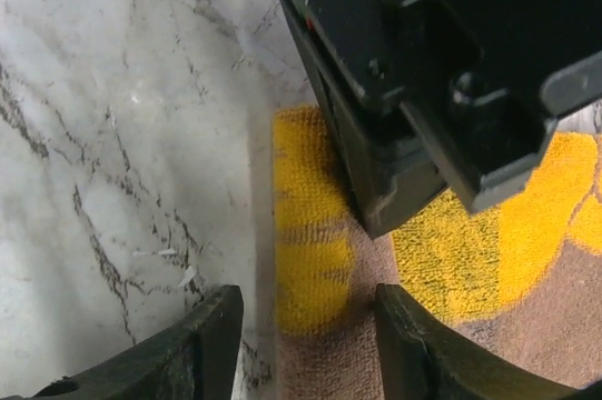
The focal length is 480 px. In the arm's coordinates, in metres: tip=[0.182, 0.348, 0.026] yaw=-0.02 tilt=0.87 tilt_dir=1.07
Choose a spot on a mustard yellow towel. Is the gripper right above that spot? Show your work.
Mustard yellow towel: at (548, 275)
Where the gripper would land: (308, 292)
Offset right in the picture ≈ 0.112 m
Offset up in the picture ≈ -0.007 m (as if seen from straight overhead; perspective puts the point's pixel above the landing spot)
Picture right, in the arm's axes = (cos(yaw), sin(yaw)) = (cos(-0.02), sin(-0.02)) = (1.000, -0.020)
Picture up, in the arm's axes = (-sin(yaw), cos(yaw)) = (0.020, 1.000)
Move = offset right × picture right + offset up × picture up = 0.112 × (1.000, -0.020) + (-0.007) × (0.020, 1.000) = (0.112, -0.009) m
Goal = tip + move = (0.182, 0.348) + (0.112, -0.009) = (0.294, 0.339) m
Length of the move = √(0.112² + (-0.009)²) = 0.112 m
Lined up (within 0.02 m)? 0.112 ≥ 0.02, so no
